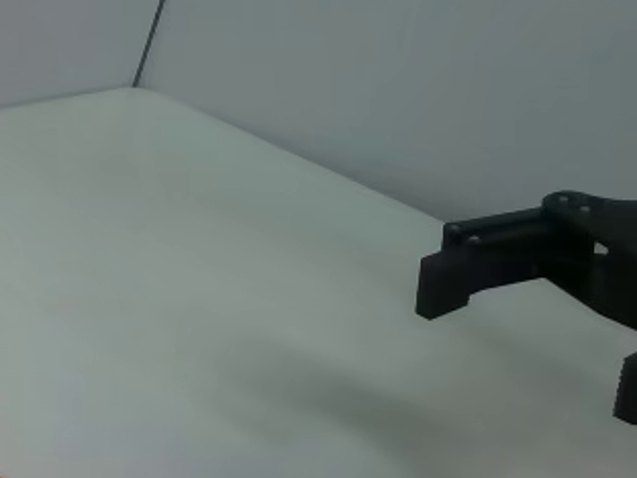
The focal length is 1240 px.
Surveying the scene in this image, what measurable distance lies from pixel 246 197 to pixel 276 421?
0.888 feet

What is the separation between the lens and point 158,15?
87.2cm

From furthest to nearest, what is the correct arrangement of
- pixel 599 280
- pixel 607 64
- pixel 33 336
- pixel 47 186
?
1. pixel 607 64
2. pixel 47 186
3. pixel 33 336
4. pixel 599 280

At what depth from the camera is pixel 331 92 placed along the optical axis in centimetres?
85.5

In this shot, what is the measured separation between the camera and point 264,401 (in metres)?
0.509

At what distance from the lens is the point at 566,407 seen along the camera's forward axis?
619mm

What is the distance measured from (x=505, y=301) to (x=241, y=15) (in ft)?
0.911

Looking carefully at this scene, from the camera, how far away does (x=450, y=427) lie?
55.0 centimetres

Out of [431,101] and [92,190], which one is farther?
[431,101]

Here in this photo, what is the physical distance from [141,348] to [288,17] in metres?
0.394

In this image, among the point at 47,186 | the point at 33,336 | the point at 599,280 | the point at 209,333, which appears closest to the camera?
the point at 599,280

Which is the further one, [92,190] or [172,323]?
[92,190]

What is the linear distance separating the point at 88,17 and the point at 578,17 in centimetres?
30.2

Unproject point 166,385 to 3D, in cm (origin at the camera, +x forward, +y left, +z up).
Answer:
(49.0, 6.0, -5.8)

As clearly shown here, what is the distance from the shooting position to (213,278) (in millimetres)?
611

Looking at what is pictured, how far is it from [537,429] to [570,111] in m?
0.289

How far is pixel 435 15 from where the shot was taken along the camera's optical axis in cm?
82.4

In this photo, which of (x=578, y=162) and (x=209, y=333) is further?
(x=578, y=162)

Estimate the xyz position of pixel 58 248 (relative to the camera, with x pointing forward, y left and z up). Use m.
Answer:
(0.578, 0.122, -0.004)

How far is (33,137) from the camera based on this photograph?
0.711 metres

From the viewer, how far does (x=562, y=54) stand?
2.646 ft

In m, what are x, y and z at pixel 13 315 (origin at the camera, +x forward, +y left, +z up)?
(0.498, 0.124, -0.031)

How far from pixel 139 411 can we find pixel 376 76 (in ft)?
1.410
